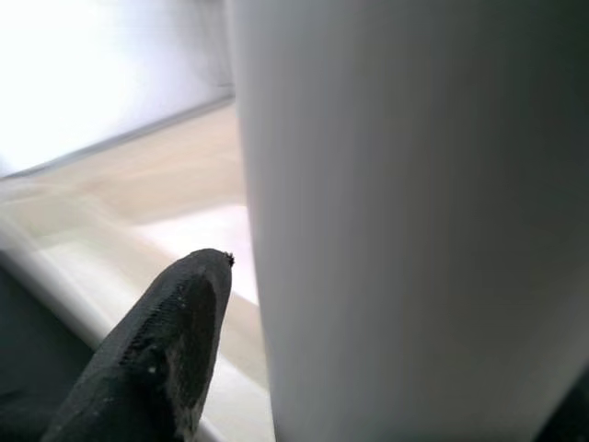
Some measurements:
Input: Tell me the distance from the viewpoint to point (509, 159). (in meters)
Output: Around 0.068 meters.
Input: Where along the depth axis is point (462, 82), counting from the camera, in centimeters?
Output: Its depth is about 6.7 centimeters.
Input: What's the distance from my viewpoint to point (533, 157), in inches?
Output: The camera is 2.7 inches from point (533, 157).
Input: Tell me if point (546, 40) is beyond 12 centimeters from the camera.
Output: no
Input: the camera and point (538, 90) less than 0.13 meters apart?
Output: yes
